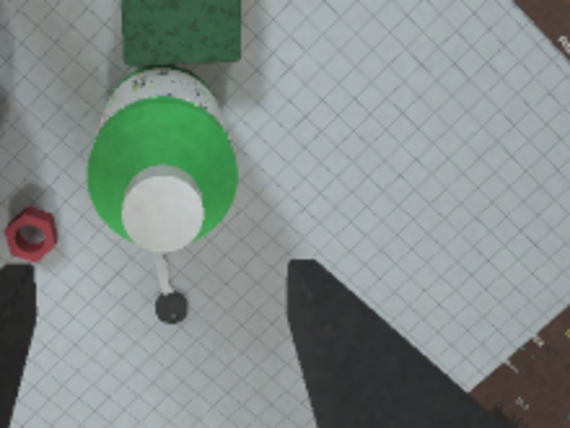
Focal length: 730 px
How much distance lies between the surface at [371, 89] and the key at [169, 297], point to point? Answer: around 16.6 cm
How much distance lies between the bottle at [164, 159] and the nut at [22, 242], point to point? Answer: around 16.6 cm
How much distance lies between the surface at [66, 330] and the surface at [498, 175], point to point? Answer: around 26.8 cm
How much distance lies between the surface at [58, 234] and the surface at [151, 53], point to point? Answer: around 13.0 cm
what is distance of the key at [169, 297] to the camera Answer: around 43.4 cm
Estimate how far from the lens the bottle at [164, 159] is. Answer: around 28.0 cm
